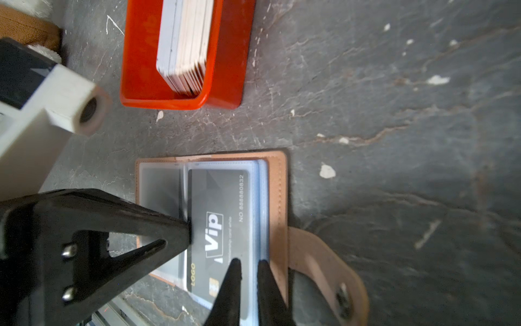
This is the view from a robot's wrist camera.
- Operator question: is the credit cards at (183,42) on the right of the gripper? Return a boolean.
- False
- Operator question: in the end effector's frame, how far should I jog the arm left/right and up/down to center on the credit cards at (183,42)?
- 3.4 centimeters left, 9.8 centimeters up
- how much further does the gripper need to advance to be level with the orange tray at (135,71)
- 9.4 centimeters
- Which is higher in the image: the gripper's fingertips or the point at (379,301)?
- The gripper's fingertips
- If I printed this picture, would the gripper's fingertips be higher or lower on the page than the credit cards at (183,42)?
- Lower
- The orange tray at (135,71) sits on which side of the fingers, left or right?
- Left
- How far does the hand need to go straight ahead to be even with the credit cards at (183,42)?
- 5.3 centimeters
